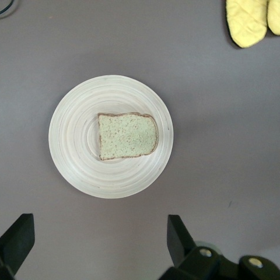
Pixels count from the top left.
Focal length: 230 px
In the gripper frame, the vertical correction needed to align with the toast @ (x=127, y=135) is 44 mm up.
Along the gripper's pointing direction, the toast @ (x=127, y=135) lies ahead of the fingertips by 403 mm.
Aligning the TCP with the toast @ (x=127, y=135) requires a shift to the right.
